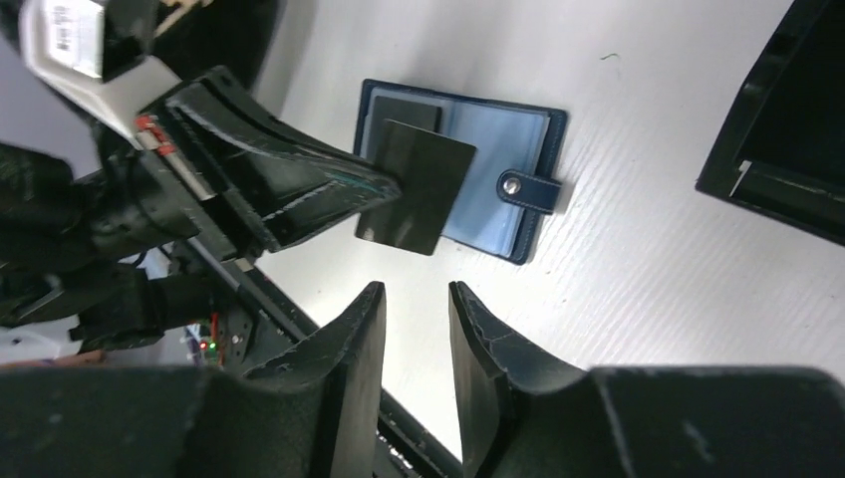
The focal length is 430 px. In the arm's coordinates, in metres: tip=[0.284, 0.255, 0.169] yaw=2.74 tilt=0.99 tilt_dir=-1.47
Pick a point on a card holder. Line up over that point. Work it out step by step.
Card holder: at (508, 194)
Going straight down, the gripper lands at: (562, 254)
Gap right in the picture ~ -0.025 m
Gap up in the picture ~ 0.038 m
Picture right, in the arm's axes = (cos(yaw), sin(yaw)) = (cos(2.74), sin(2.74)) = (-0.920, 0.391)
Picture up, in the arm's axes = (-sin(yaw), cos(yaw)) = (-0.391, -0.920)
Move = gap right * picture right + gap up * picture up = -0.025 * (-0.920, 0.391) + 0.038 * (-0.391, -0.920) = (0.008, -0.045) m
Target = tip + move = (0.284, 0.255) + (0.008, -0.045) = (0.292, 0.210) m
Length of the move = sqrt(0.008**2 + (-0.045)**2) = 0.046 m
Lined up to begin with (within 0.02 m)? 0.046 >= 0.02, so no
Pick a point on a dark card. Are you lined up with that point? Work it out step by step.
Dark card: at (421, 156)
Going straight down, the gripper lands at: (562, 254)
Gap right in the picture ~ -0.058 m
Gap up in the picture ~ 0.059 m
Picture right, in the arm's axes = (cos(yaw), sin(yaw)) = (cos(2.74), sin(2.74)) = (-0.920, 0.391)
Picture up, in the arm's axes = (-sin(yaw), cos(yaw)) = (-0.391, -0.920)
Move = gap right * picture right + gap up * picture up = -0.058 * (-0.920, 0.391) + 0.059 * (-0.391, -0.920) = (0.030, -0.077) m
Target = tip + move = (0.284, 0.255) + (0.030, -0.077) = (0.314, 0.178) m
Length of the move = sqrt(0.030**2 + (-0.077)**2) = 0.083 m
Lined up (within 0.02 m)? 0.083 >= 0.02, so no
